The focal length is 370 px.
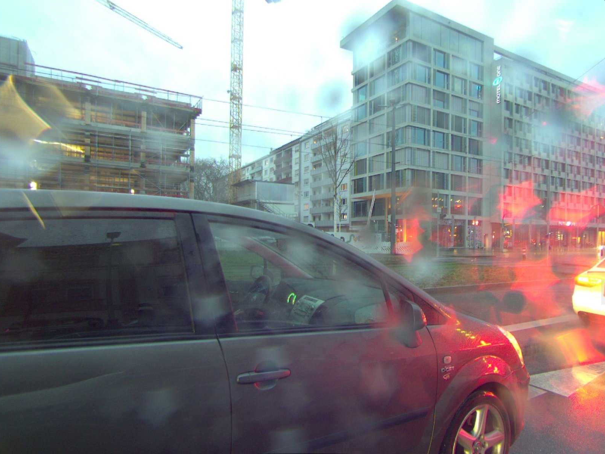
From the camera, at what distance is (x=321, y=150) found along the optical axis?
1178cm

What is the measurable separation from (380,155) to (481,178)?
18.4m

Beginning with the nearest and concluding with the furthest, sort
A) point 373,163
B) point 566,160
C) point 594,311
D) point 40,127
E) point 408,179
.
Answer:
1. point 594,311
2. point 40,127
3. point 408,179
4. point 373,163
5. point 566,160

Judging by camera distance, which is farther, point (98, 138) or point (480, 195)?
point (480, 195)

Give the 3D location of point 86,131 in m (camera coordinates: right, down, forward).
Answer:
(-22.60, -9.61, 39.30)

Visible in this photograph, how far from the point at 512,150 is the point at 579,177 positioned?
23025 mm

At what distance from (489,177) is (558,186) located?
1969 cm

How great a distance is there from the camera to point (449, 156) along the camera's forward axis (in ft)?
196

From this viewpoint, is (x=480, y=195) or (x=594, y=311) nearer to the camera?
(x=594, y=311)

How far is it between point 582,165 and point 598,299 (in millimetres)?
91128

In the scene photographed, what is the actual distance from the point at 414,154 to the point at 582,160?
4635 centimetres

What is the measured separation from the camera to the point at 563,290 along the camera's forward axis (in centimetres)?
572

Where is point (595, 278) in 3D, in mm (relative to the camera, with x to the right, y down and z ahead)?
(4305, 730, 5405)

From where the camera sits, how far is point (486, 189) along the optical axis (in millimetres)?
64005

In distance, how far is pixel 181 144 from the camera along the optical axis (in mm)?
47107

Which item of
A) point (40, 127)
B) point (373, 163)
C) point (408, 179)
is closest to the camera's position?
point (40, 127)

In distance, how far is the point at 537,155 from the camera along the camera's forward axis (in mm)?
68621

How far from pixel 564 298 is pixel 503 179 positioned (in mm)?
65835

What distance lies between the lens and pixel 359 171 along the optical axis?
212 ft

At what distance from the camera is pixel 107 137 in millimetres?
44132

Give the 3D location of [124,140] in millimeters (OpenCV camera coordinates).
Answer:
(-21421, -9985, 45320)

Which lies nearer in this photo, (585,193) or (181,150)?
(181,150)

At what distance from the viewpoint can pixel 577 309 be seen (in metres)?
5.54
